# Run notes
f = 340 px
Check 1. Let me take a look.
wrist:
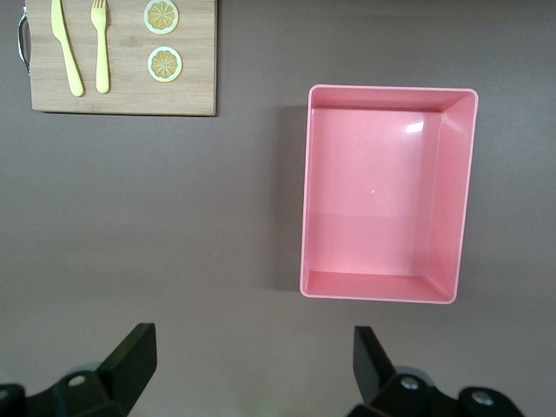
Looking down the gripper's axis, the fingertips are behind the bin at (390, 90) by 35.1 cm.
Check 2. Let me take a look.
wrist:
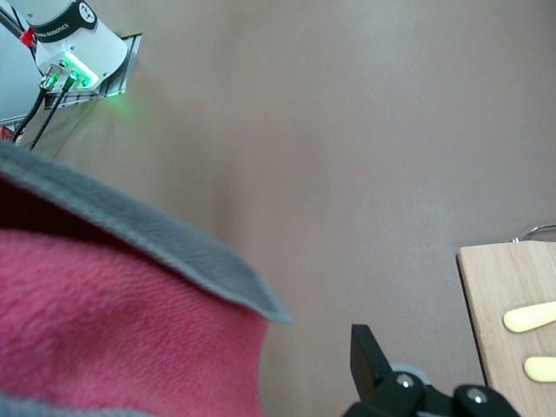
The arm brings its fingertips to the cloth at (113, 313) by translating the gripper 4.9 cm to the left, 2.8 cm up and 4.2 cm back.
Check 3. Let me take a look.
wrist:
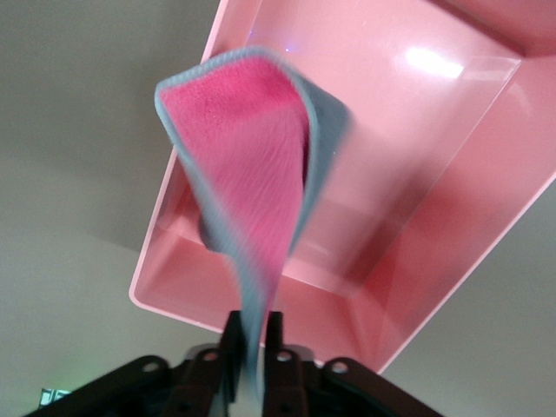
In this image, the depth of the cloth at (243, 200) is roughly 17.4 cm.
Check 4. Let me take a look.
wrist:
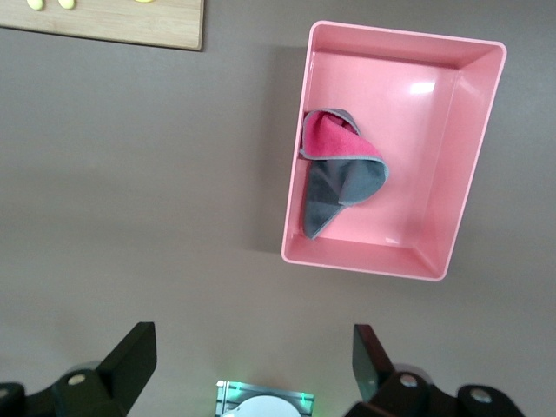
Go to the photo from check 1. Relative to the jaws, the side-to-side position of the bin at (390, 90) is 17.6 cm to the right.
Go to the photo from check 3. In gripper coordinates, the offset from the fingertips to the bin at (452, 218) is 16.5 cm to the right, 3.6 cm up and 13.7 cm forward.
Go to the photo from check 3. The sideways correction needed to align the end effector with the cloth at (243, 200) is 0.8 cm to the left.
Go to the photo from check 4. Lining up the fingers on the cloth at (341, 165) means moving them 11.2 cm to the right and 8.7 cm up.
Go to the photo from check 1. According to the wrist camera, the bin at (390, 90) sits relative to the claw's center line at 19.6 cm up.
